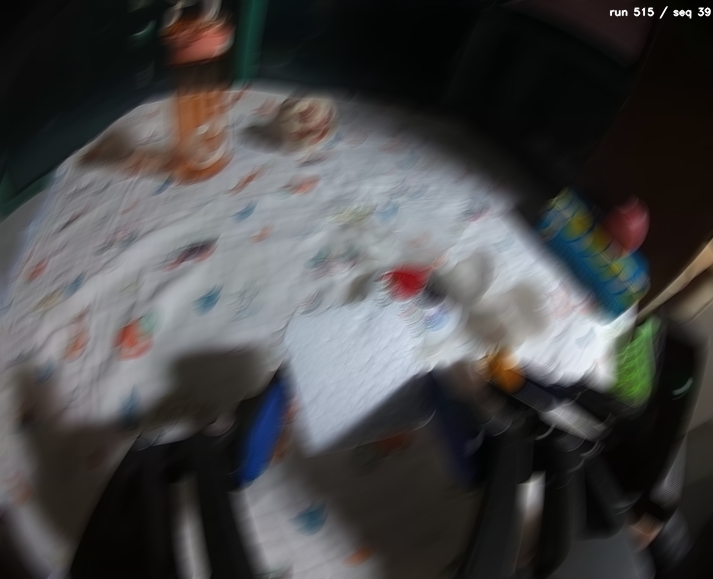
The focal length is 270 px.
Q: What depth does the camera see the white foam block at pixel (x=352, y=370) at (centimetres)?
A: The depth is 11.0 cm.
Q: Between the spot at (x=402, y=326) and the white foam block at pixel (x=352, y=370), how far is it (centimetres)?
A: Just about 3.1 cm.
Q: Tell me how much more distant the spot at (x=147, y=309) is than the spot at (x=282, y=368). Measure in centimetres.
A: It's 6.9 cm farther away.
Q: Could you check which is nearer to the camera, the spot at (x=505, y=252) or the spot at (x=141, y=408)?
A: Pretty sure it's the spot at (x=141, y=408).
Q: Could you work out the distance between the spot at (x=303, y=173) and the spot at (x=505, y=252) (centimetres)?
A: Looks like 29.2 cm.
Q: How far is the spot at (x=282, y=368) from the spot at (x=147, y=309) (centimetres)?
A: The distance is about 16.0 cm.
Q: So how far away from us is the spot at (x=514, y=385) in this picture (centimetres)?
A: The depth is 18.0 cm.
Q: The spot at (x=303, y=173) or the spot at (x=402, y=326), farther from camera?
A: My answer is the spot at (x=303, y=173).
